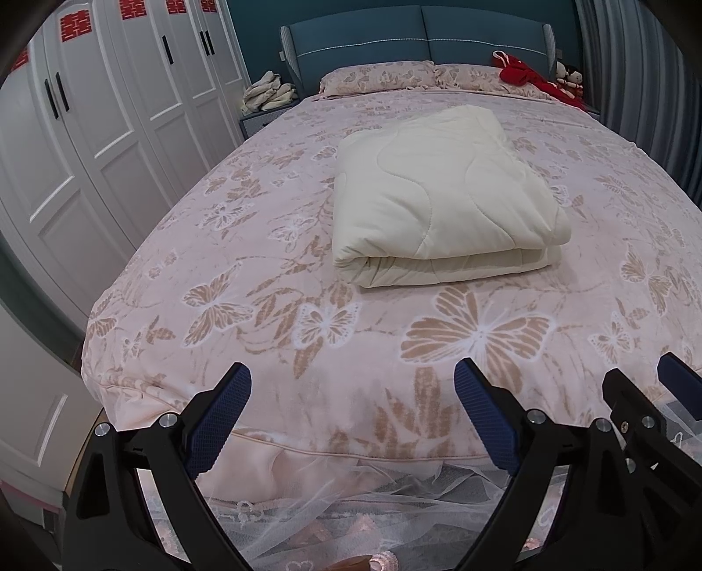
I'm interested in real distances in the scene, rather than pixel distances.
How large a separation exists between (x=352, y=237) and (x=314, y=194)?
10.58 inches

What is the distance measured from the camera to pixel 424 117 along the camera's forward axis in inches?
11.90

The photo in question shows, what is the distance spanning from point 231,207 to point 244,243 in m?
0.153

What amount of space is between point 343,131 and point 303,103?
853 millimetres

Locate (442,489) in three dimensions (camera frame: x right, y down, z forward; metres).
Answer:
(0.069, 0.156, 0.155)

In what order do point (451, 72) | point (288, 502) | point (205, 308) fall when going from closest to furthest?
point (288, 502) < point (205, 308) < point (451, 72)

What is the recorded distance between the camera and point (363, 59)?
1272 millimetres

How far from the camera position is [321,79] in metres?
1.402

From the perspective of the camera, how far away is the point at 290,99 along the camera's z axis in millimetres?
1507

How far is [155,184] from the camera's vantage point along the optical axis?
39.68 inches

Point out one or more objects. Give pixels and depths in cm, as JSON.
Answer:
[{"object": "folded cream quilt", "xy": [439, 202], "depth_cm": 21.8}, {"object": "bed", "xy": [184, 281], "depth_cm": 35.2}]

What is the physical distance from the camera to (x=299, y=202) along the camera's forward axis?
0.450 meters

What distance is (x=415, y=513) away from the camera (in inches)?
5.66

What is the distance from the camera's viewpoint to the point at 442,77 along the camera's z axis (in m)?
1.070

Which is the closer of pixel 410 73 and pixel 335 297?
pixel 335 297

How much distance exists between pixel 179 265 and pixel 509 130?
87.5 centimetres

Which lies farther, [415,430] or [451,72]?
[451,72]

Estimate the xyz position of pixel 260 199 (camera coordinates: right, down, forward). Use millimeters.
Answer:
(-176, -167, 487)
